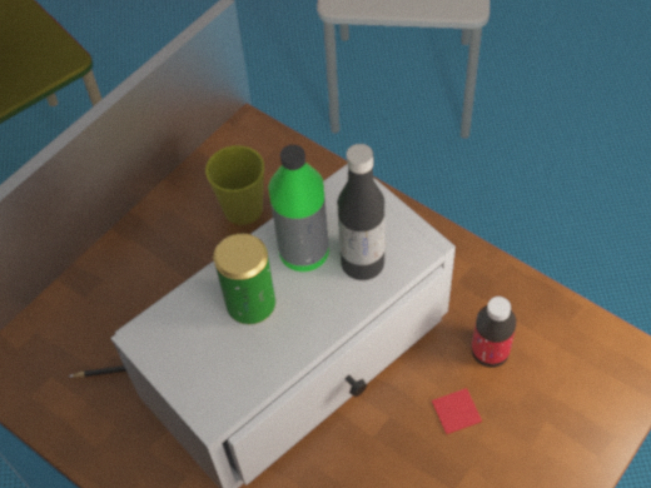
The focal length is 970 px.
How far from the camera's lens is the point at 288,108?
9.569ft

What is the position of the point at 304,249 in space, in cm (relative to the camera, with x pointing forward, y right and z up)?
(127.3, -2.7, -0.7)

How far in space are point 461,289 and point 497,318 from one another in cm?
17.6

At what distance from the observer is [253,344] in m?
1.260

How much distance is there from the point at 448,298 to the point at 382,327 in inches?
7.19

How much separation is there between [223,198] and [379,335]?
36.5cm

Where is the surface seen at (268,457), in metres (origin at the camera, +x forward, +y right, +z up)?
(1.311, -0.076, -0.287)

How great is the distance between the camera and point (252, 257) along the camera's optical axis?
118.9 centimetres

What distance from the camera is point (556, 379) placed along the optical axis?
140.4 centimetres

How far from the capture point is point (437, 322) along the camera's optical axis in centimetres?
144.0

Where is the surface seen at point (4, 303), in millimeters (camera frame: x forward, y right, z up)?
(1469, -476, -88)

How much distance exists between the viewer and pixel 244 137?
168.9 cm

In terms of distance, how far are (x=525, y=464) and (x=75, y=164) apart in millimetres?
774

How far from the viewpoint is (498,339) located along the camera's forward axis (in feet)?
4.422

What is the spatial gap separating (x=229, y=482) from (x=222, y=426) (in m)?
0.142

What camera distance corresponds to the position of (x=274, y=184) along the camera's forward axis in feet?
3.940

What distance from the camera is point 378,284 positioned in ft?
4.270

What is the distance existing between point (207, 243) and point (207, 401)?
1.323 ft
